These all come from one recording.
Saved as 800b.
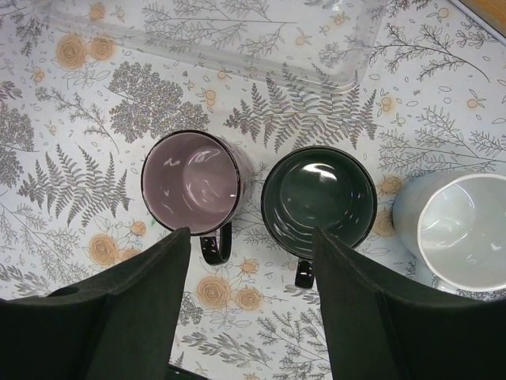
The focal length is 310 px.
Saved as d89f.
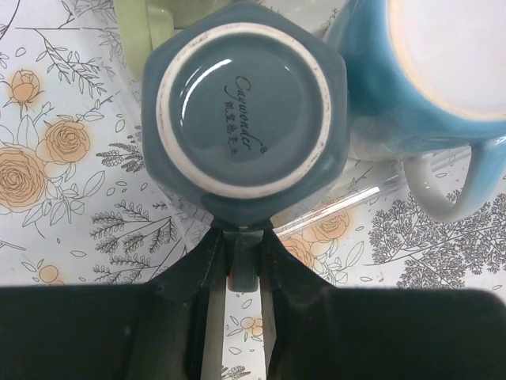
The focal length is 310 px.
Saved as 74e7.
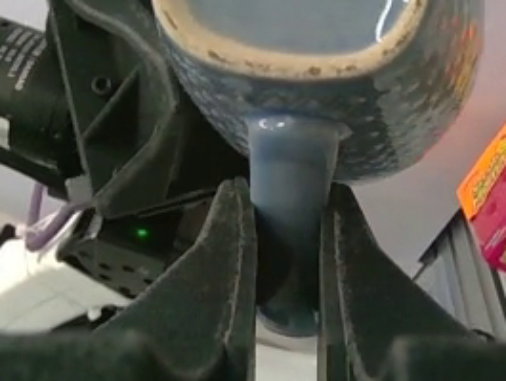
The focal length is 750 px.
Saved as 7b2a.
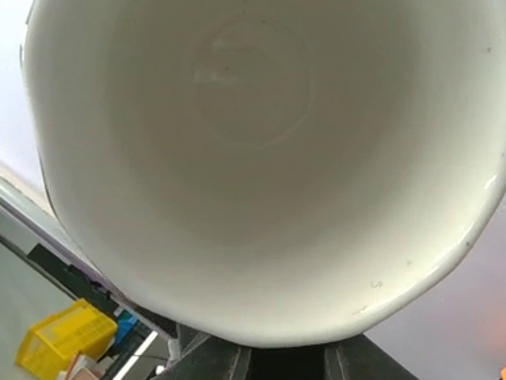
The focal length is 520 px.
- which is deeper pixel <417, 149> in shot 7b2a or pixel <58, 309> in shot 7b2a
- pixel <58, 309> in shot 7b2a
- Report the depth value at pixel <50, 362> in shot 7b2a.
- 2579 millimetres
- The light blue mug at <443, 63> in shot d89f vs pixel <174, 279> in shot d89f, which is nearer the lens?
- pixel <174, 279> in shot d89f
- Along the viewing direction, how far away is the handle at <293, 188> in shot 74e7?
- 124 millimetres
